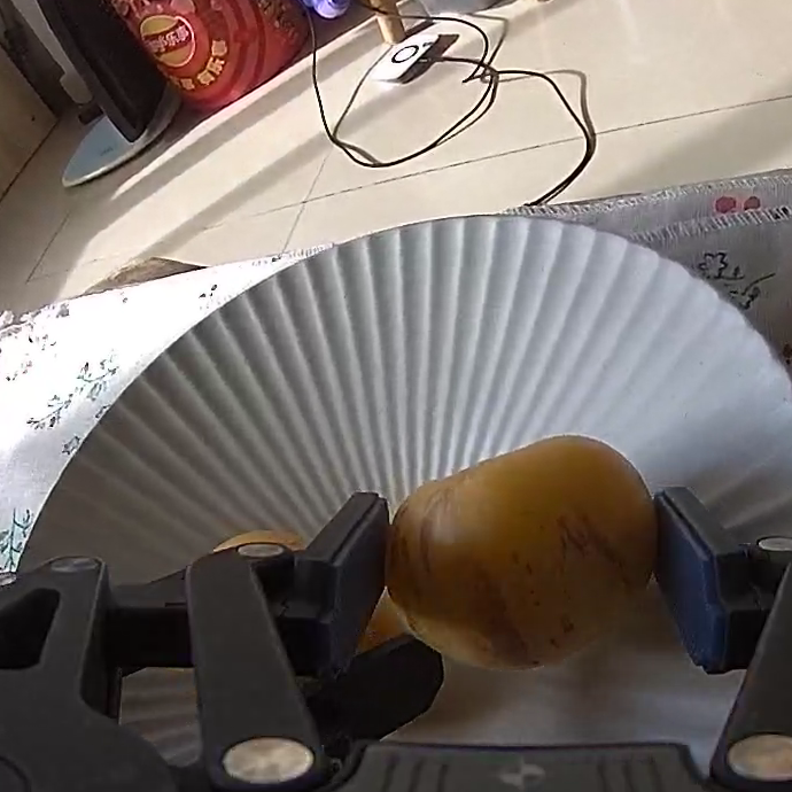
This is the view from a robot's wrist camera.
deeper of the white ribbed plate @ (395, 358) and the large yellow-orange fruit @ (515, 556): the white ribbed plate
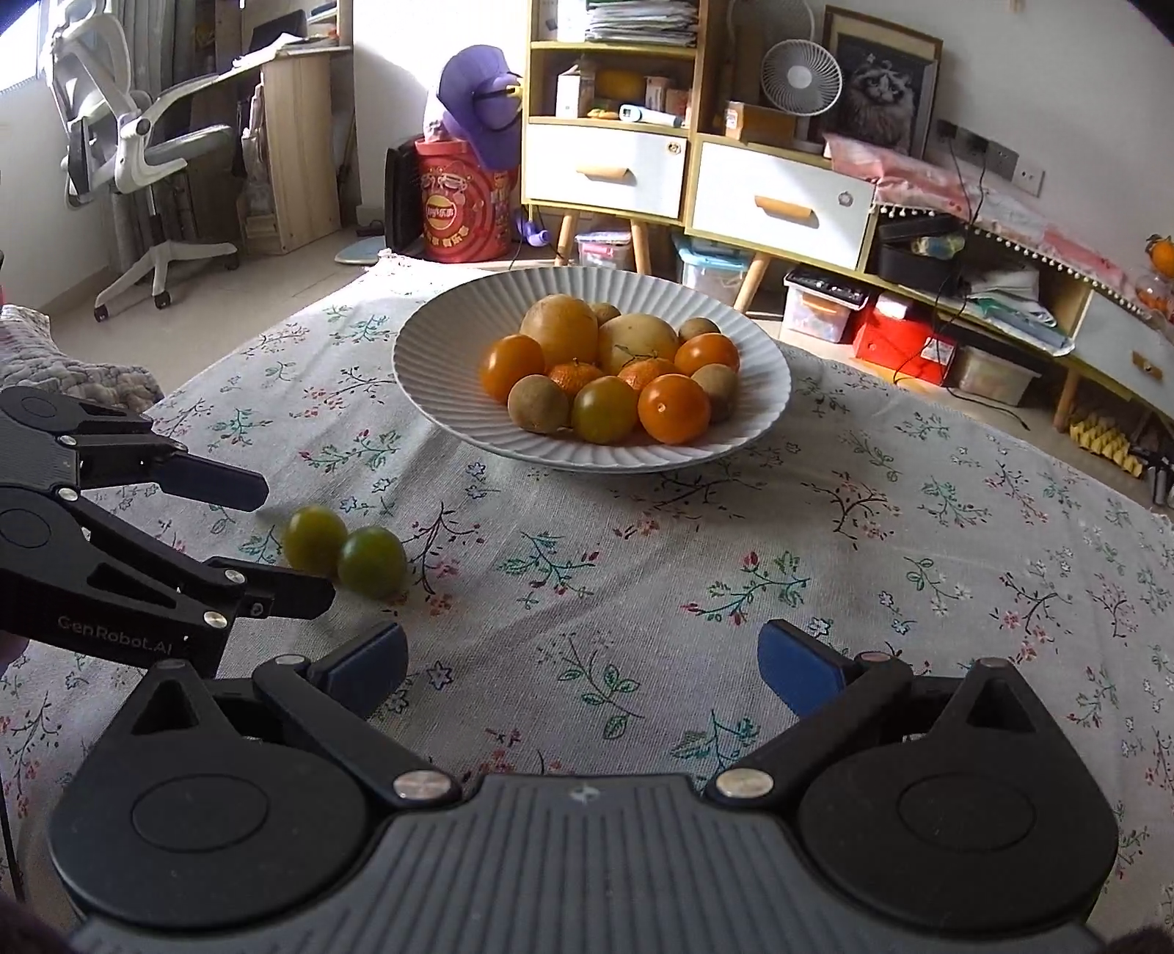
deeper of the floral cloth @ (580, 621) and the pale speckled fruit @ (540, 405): the pale speckled fruit
